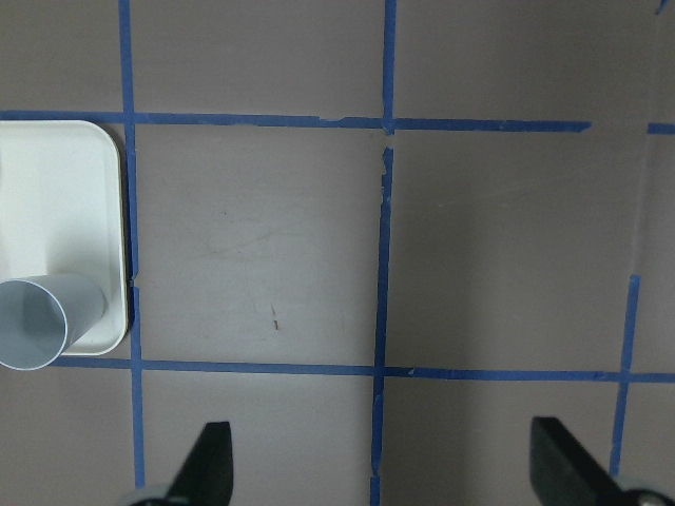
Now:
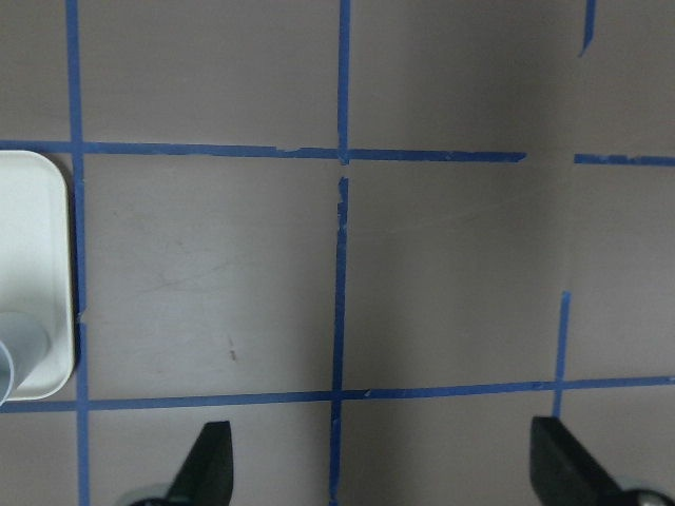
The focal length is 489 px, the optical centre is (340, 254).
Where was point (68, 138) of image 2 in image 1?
[120, 109]
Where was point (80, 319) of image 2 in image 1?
[133, 283]
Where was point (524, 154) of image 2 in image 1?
[589, 123]
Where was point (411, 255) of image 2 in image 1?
[460, 230]
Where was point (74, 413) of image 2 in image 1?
[129, 371]
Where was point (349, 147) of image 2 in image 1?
[394, 116]
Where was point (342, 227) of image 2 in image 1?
[386, 199]
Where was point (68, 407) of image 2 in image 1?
[123, 365]
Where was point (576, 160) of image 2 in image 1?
[649, 130]
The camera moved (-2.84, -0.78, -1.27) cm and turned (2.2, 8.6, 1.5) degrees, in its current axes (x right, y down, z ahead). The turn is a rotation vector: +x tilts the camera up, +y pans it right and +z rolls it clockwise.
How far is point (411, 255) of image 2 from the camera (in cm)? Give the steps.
In image 1: (460, 230)
Lens distortion: small
Without the rotation = (460, 230) rotated by (-2.2, -8.6, -1.5) degrees = (384, 247)
Shift in x = 384 - 411 = -27 px
Pixels from centre = 384 - 340 = 44 px
Depth = (focal length * move right - pixels from centre * move ahead) / shift = (489 * (-2.84) - 44 * (-1.27)) / (-27) = (-1388.76 - (-55.88)) / (-27) = -1332.88 / (-27) = 49.4 cm
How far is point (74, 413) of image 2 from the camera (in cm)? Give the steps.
In image 1: (129, 371)
Lens distortion: small
Without the rotation = (129, 371) rotated by (-2.2, -8.6, -1.5) degrees = (36, 409)
Shift in x = 36 - 74 = -38 px
Pixels from centre = 36 - 340 = -304 px
Depth = (focal length * move right - pixels from centre * move ahead) / shift = (489 * (-2.84) - (-304) * (-1.27)) / (-38) = (-1388.76 - 386.08) / (-38) = -1774.84 / (-38) = 46.7 cm
